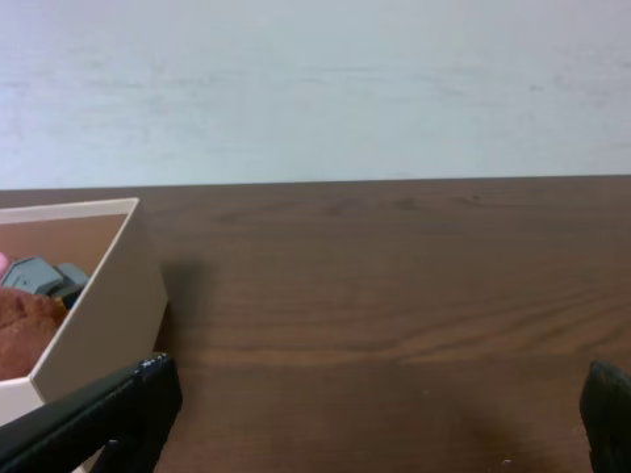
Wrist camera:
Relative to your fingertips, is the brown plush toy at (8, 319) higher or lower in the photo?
higher
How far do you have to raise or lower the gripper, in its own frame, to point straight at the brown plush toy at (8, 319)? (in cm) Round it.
6 down
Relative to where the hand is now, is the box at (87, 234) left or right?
left
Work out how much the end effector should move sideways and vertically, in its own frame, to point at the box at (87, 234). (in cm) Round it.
22 left; 6 down
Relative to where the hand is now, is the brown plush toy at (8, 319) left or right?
left
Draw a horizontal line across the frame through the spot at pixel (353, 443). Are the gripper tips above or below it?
above
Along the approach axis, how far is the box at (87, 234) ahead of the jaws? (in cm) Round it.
22
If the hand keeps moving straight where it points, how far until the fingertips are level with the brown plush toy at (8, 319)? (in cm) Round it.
11
